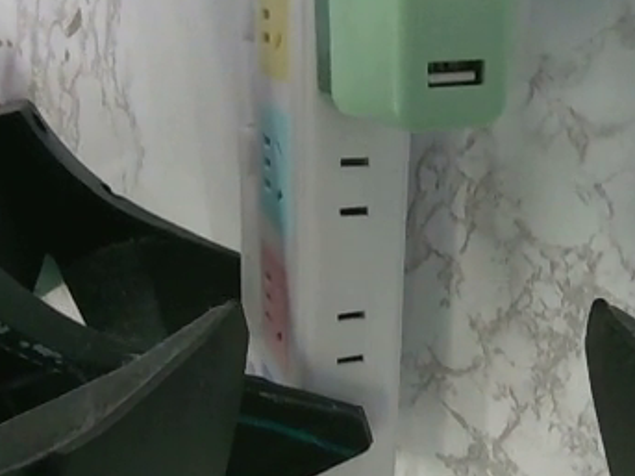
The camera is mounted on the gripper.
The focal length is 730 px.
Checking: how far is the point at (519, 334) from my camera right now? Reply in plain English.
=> Somewhere near 20.7 cm.
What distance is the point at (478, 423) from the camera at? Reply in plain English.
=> 22.6 cm or so.
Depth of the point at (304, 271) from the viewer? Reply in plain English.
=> Roughly 19.1 cm from the viewpoint.
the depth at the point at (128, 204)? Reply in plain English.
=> I'd say 26.1 cm.
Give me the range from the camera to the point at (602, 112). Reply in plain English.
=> Roughly 17.3 cm.
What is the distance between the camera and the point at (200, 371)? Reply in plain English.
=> It's roughly 12.3 cm from the lens.
